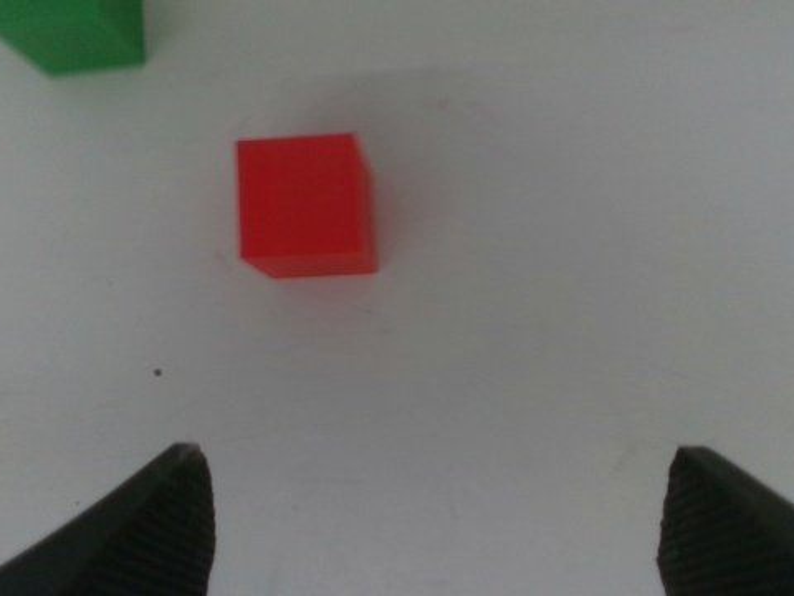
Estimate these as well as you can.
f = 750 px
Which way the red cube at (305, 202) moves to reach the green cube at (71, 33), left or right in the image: left.
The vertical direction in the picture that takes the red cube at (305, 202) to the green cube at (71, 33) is up.
